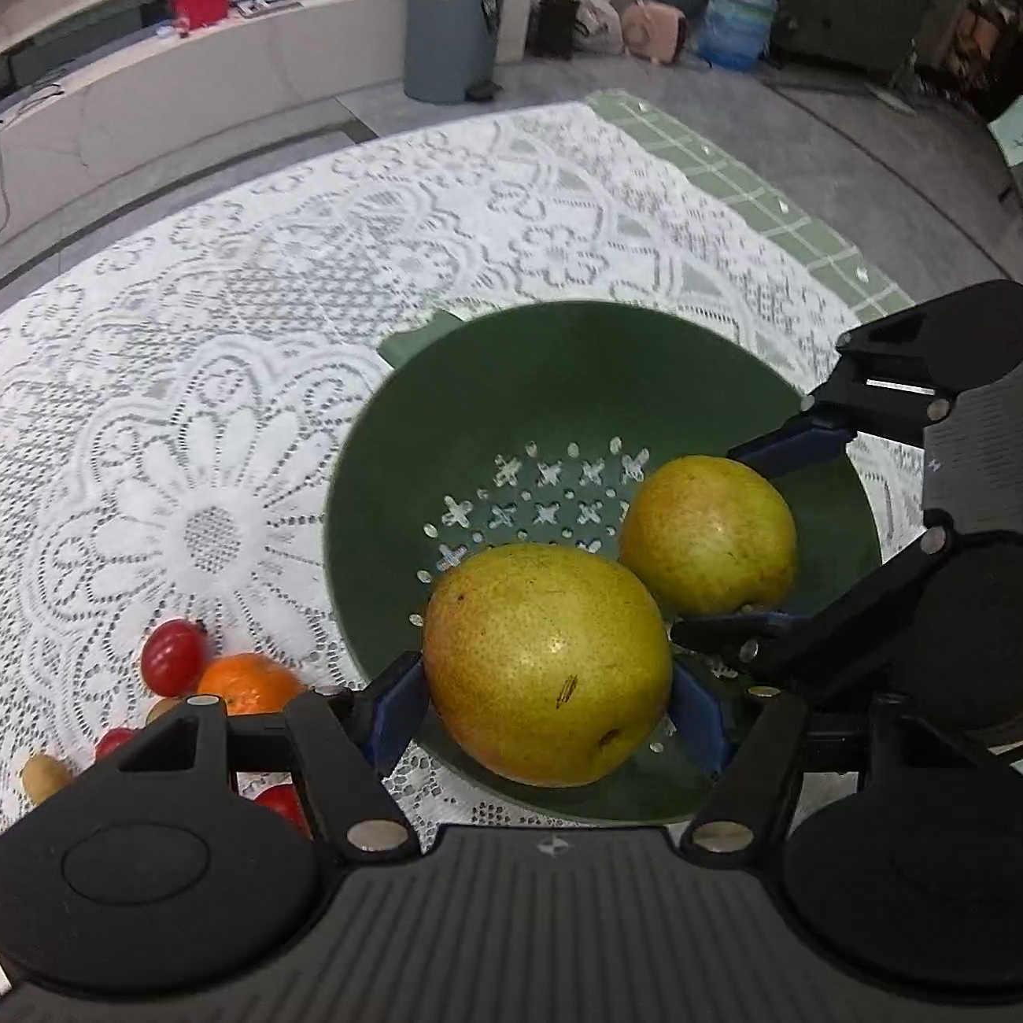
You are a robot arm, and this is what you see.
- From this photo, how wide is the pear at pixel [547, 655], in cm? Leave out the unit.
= 5.7
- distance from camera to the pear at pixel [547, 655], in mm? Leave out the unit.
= 119
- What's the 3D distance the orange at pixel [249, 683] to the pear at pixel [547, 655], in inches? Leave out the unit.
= 5.2
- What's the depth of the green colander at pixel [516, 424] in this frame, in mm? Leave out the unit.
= 265
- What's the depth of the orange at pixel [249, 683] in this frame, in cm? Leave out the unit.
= 18.9
